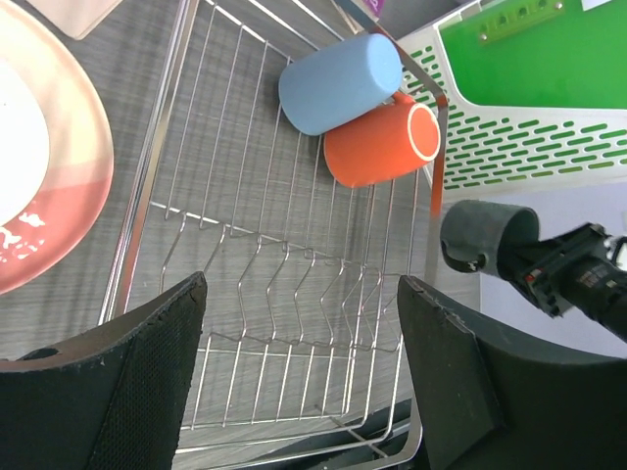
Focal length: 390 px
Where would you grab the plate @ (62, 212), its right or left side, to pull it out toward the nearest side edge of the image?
left

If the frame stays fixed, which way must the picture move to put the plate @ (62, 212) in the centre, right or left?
right

